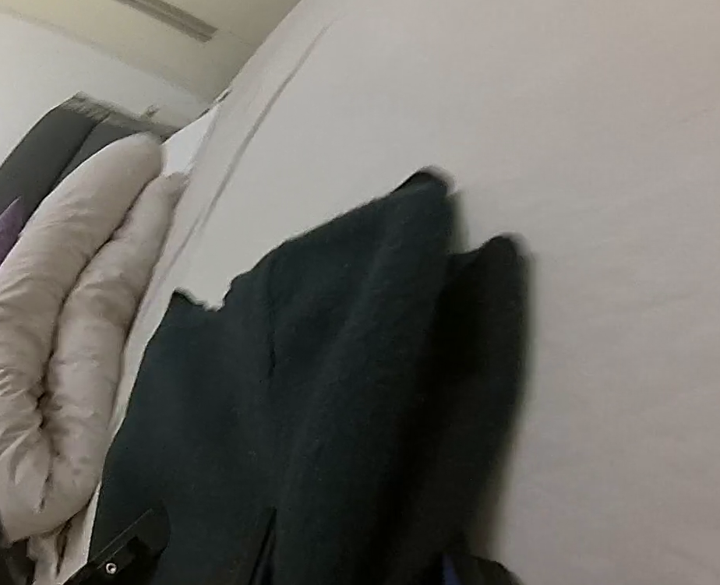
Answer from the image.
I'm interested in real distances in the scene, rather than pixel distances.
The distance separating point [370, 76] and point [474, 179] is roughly 0.18 m.
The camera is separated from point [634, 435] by 0.08 m.
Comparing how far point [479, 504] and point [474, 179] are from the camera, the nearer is point [479, 504].
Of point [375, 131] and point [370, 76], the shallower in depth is point [375, 131].
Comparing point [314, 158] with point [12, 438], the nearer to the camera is point [314, 158].
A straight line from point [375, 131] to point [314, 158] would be 0.08 m long.
